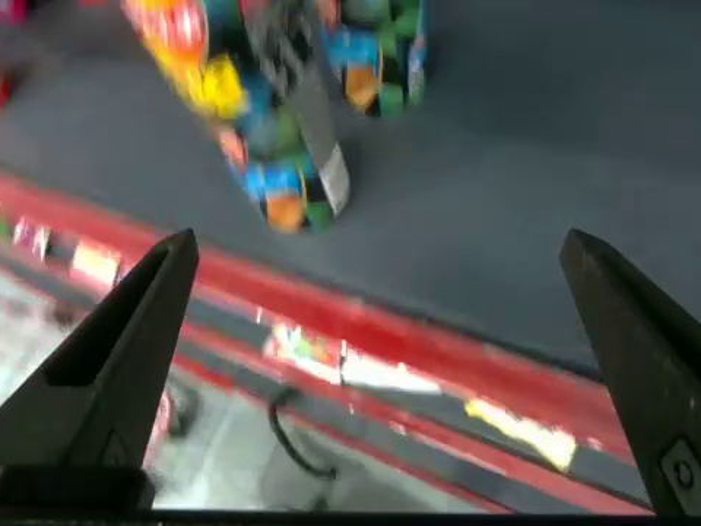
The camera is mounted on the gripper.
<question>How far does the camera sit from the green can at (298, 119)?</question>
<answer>about 0.228 m</answer>
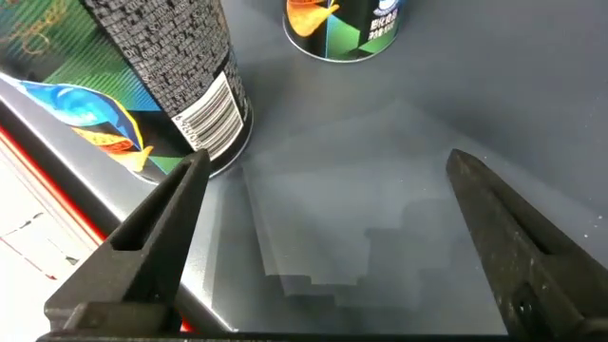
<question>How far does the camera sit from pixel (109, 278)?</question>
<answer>about 0.068 m</answer>
